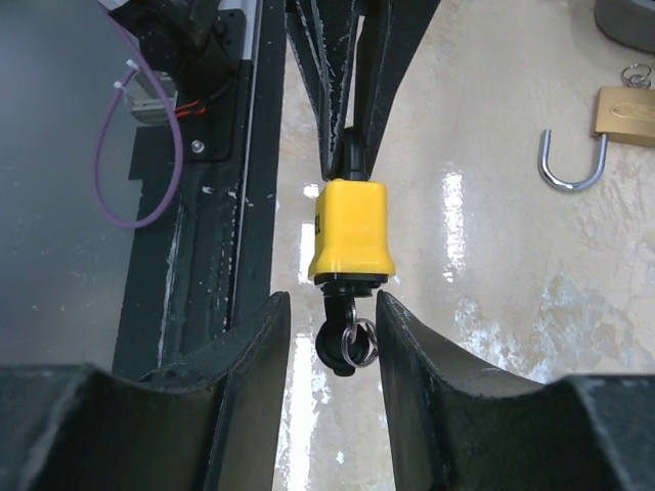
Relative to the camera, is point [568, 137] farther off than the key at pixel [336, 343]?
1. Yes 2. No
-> 1
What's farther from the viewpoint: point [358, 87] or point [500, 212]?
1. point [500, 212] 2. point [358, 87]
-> 1
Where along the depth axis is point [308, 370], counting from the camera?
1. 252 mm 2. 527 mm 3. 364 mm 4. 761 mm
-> 3
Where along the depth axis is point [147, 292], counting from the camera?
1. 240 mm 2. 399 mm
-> 2
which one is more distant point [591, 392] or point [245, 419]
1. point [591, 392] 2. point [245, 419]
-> 2
